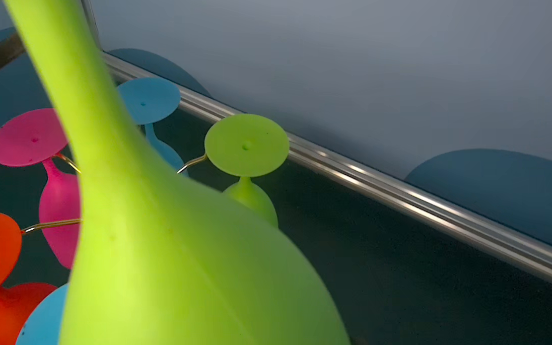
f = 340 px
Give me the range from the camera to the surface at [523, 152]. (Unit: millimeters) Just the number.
539
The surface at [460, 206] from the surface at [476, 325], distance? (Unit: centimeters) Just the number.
15.8
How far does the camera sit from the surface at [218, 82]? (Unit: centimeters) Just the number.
70.0
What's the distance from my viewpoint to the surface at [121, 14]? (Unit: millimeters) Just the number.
704
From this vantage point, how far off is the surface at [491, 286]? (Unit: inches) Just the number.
23.5
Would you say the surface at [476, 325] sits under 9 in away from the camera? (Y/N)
N
